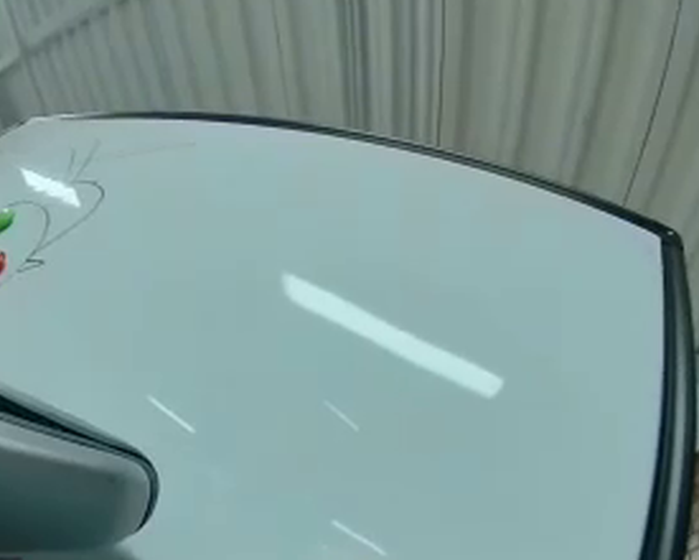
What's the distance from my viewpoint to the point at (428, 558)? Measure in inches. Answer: 3.8 inches
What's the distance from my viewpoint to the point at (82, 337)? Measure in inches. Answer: 7.2 inches
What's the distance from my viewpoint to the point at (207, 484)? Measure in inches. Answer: 4.7 inches
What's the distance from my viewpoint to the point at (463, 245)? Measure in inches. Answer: 9.4 inches
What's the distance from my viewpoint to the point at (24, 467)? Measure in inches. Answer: 2.4 inches
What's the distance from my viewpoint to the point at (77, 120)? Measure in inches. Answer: 24.7 inches
